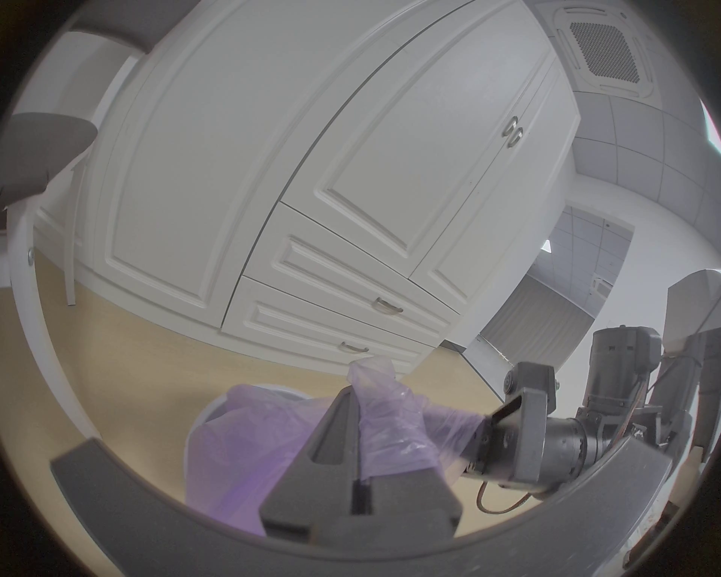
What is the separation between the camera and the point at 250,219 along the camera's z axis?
0.347 meters

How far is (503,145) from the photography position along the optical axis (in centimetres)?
42.7

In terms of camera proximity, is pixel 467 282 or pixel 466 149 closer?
pixel 466 149

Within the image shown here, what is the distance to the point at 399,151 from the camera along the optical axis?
0.371m

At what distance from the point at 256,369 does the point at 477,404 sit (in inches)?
59.88

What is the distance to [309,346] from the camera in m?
0.567

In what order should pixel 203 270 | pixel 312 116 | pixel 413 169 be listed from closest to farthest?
pixel 312 116 → pixel 203 270 → pixel 413 169

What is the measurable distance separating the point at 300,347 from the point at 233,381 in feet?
0.705

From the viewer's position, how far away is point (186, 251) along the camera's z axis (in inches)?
12.80

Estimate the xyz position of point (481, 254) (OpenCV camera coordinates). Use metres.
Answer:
(0.437, -0.125, 0.624)

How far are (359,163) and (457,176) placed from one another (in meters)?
0.277

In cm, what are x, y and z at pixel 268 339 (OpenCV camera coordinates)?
(-25.8, 14.3, 50.6)

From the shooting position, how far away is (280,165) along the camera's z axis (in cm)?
31.7

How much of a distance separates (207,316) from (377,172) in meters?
0.532

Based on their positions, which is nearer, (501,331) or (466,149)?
(466,149)

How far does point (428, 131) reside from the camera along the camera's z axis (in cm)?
36.2

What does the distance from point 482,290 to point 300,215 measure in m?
0.741

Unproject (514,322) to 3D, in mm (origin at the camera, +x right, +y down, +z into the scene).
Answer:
(4870, 1060, 5101)

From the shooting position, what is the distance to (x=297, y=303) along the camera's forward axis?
0.482 meters

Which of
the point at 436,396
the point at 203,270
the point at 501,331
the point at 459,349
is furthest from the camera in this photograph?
the point at 501,331

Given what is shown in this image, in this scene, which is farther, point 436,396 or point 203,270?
point 436,396

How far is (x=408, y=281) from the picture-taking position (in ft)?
1.853

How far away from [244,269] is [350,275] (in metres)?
0.253
